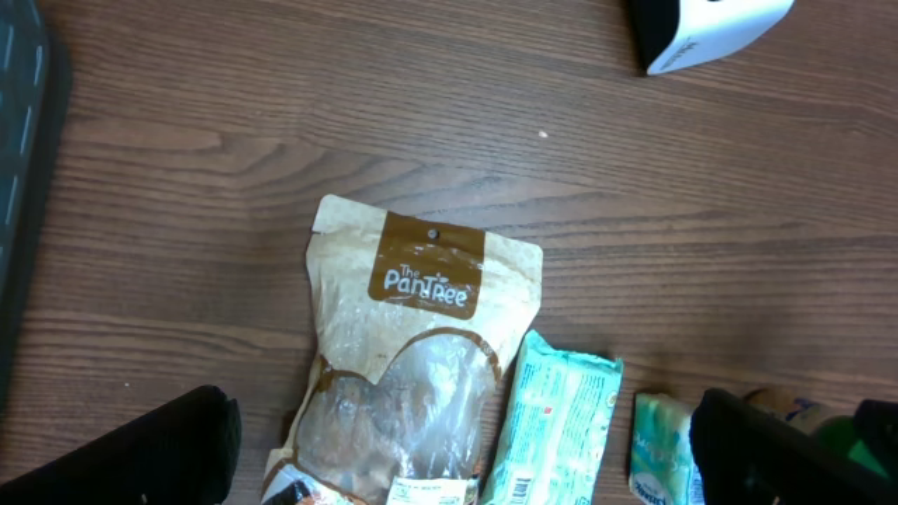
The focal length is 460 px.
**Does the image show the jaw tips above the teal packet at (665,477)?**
Yes.

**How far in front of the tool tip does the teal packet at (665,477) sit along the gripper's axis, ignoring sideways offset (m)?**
0.135 m.

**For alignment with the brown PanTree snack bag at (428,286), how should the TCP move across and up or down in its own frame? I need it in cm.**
Left: 1.4 cm, then down: 7.3 cm.

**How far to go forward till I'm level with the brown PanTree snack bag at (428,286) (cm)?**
17.8 cm.

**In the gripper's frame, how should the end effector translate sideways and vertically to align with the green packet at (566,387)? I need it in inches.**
Right: 3.1 in, then down: 5.6 in.

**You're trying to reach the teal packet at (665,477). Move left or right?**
Right.

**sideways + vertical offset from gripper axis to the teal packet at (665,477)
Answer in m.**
Right: 0.144 m, then down: 0.195 m.

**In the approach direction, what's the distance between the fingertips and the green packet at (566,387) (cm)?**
16.3 cm.

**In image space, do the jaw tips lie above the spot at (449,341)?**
No.

